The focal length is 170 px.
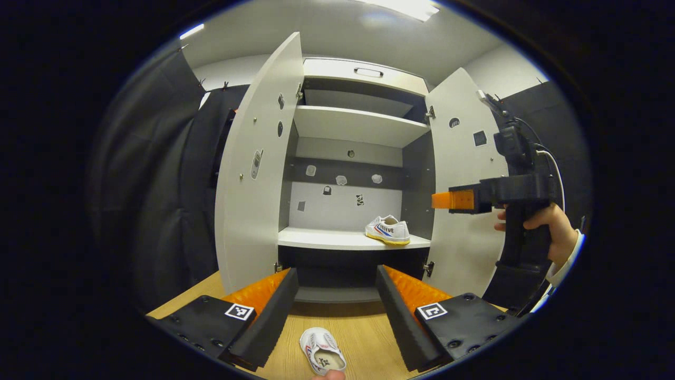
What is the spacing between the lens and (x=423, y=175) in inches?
21.64

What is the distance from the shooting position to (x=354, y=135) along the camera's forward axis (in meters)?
0.670

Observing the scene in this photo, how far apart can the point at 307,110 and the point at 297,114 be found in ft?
0.179

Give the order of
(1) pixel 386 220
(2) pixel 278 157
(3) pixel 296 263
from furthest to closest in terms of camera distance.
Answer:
(3) pixel 296 263 → (1) pixel 386 220 → (2) pixel 278 157

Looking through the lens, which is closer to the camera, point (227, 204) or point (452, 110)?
point (227, 204)

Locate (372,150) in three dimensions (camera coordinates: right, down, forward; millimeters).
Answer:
(164, -228, 739)

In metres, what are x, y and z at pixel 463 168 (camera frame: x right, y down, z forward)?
(0.316, -0.073, 0.327)

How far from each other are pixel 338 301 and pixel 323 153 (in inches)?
25.68

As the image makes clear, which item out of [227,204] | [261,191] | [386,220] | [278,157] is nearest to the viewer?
[227,204]

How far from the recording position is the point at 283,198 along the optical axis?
22.15 inches

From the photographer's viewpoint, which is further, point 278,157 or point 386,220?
point 386,220

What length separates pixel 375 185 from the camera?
0.738 metres

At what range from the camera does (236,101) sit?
2.498 feet

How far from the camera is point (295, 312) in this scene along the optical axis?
437 millimetres

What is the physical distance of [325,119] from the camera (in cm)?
55.5

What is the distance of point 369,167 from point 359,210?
0.735 ft

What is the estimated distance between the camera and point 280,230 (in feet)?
1.767

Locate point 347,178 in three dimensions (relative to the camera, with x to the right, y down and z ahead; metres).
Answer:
(0.050, -0.078, 0.734)

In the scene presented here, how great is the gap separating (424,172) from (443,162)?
4.92 inches

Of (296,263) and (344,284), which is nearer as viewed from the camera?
(344,284)

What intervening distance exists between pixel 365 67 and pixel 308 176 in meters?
0.586

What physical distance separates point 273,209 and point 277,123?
22.5 centimetres

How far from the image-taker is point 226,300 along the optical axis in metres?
0.071
